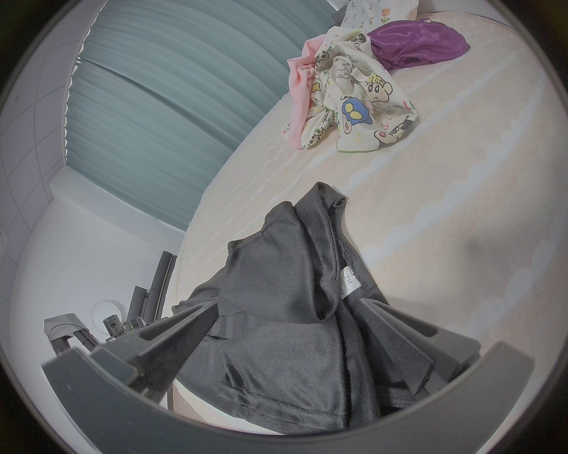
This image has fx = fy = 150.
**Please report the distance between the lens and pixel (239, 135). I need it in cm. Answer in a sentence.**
From the lens, pixel (239, 135) is about 134.3 cm away.

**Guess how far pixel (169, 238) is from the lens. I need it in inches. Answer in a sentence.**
Pixel (169, 238) has a depth from the camera of 81.9 in.

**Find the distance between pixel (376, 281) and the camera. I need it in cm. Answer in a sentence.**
The range from the camera to pixel (376, 281) is 9.7 cm.

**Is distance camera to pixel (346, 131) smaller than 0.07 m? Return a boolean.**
False

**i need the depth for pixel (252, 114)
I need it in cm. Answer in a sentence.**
The z-distance from the camera to pixel (252, 114) is 120.1 cm.

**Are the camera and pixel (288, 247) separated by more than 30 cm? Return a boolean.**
False

